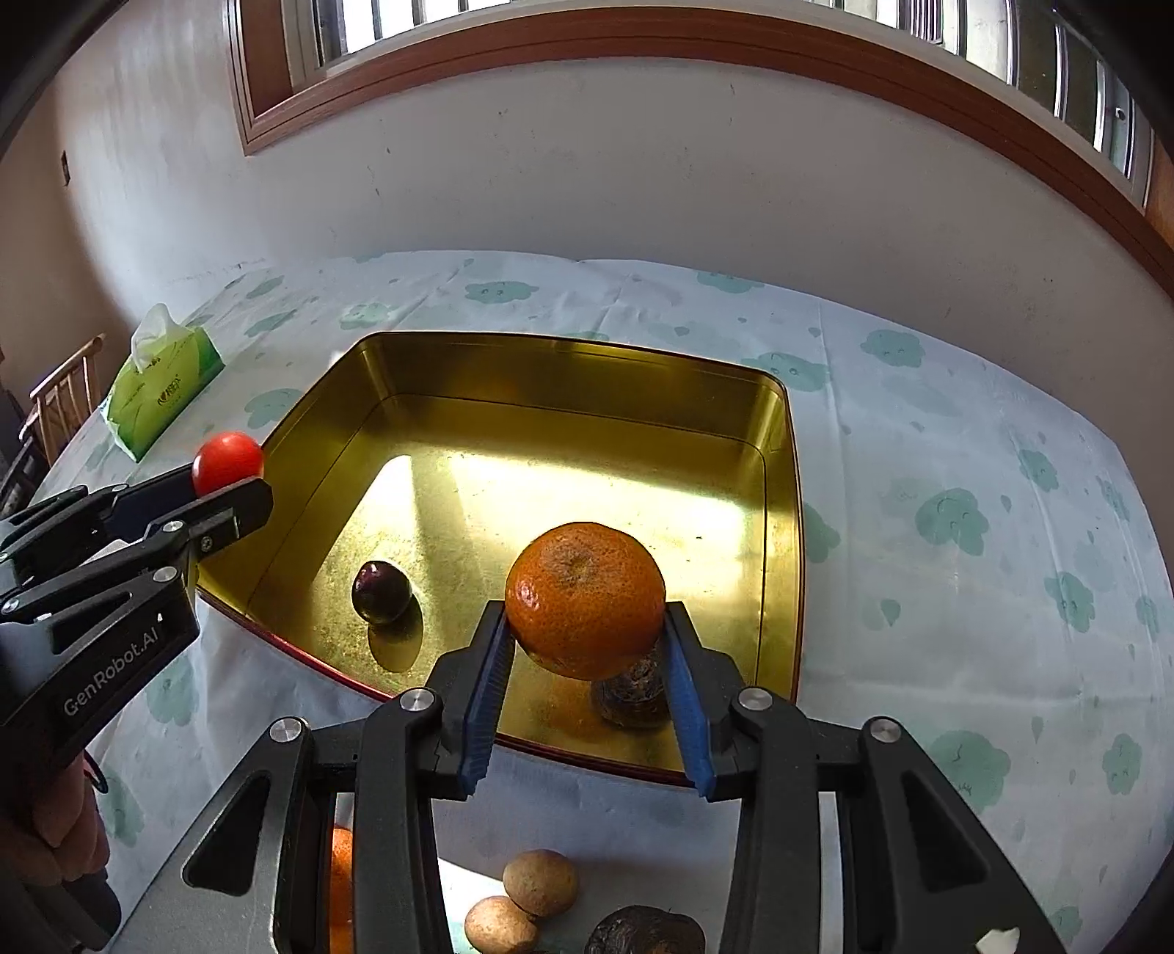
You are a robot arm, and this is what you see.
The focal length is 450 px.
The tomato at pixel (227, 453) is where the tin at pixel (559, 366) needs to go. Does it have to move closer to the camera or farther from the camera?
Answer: closer
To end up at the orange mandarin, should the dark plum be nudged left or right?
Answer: right
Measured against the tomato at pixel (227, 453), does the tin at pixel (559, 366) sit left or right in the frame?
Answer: right
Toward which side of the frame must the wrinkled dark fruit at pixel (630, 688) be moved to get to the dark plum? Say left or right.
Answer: left
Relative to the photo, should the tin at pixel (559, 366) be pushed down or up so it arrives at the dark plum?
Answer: down
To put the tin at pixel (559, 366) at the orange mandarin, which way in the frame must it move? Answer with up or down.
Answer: down
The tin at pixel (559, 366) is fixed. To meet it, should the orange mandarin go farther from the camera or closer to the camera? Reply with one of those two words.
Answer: farther
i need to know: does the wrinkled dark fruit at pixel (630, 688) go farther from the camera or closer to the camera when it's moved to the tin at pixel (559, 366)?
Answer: farther
